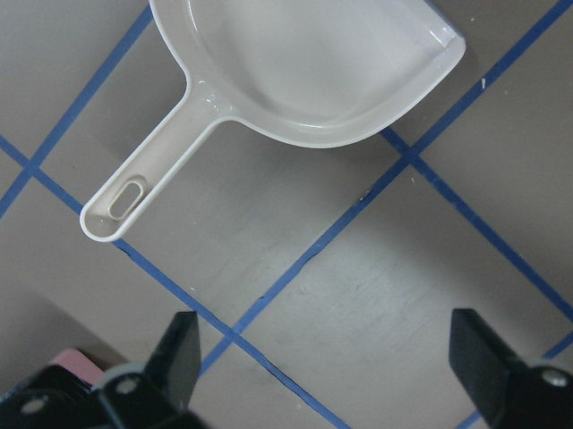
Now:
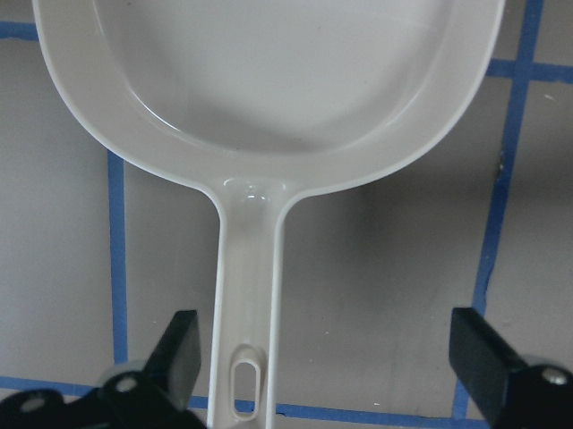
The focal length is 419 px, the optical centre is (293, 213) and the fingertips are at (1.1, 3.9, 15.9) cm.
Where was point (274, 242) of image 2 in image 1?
[202, 132]
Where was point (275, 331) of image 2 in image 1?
[168, 181]
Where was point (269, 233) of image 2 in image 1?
[203, 126]
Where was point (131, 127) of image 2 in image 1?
[172, 7]
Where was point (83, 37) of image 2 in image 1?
out of view
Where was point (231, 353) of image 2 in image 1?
[131, 175]
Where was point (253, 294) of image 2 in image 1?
[171, 152]
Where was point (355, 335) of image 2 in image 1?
[210, 237]
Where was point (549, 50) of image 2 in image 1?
[430, 155]
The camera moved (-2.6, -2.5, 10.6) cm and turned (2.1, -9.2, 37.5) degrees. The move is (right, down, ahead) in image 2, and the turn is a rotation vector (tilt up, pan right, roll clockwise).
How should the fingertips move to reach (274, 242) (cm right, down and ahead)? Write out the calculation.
Match in image 1: (202, 132)
Lens distortion: small
Corrected for the turn = (202, 132) rotated by (-2.1, 9.2, -37.5) degrees = (242, 198)
Disparity in y = 198 - 242 = -44 px
Pixels from centre = 198 - 213 = -15 px
Depth = (focal length × move down - pixels from centre × move ahead) / disparity = (419 × (-2.5) - (-15) × 10.6) / (-44) = (-1047.5 - (-159)) / (-44) = -888.5 / (-44) = 20.2 cm
Right of the camera = (x - centre x) × depth / focal length = (274 - 293) × 20.2 / 419 = -0.9 cm
Down from the camera = (y - centre y) × depth / focal length = (242 - 213) × 20.2 / 419 = 1.4 cm
From the fingertips = (right, down, depth) - fingertips = (-0.9, 1.4, 20.2) - (1.1, 3.9, 15.9) = (-2.0, -2.5, 4.3) cm
Between the fingers? no
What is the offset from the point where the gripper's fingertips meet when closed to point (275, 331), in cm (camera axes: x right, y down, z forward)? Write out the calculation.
Match in image 1: (168, 181)
Lens distortion: small
Corrected for the turn = (168, 181) rotated by (-2.1, 9.2, -37.5) degrees = (245, 255)
Disparity in y = 255 - 331 = -76 px
Pixels from centre = 255 - 213 = 42 px
Depth = (focal length × move down - pixels from centre × move ahead) / disparity = (419 × (-2.5) - 42 × 10.6) / (-76) = (-1047.5 - 445.2) / (-76) = -1492.7 / (-76) = 19.6 cm
Right of the camera = (x - centre x) × depth / focal length = (275 - 293) × 19.6 / 419 = -0.8 cm
Down from the camera = (y - centre y) × depth / focal length = (331 - 213) × 19.6 / 419 = 5.5 cm
From the fingertips = (right, down, depth) - fingertips = (-0.8, 5.5, 19.6) - (1.1, 3.9, 15.9) = (-1.9, 1.6, 3.7) cm
Between the fingers? no
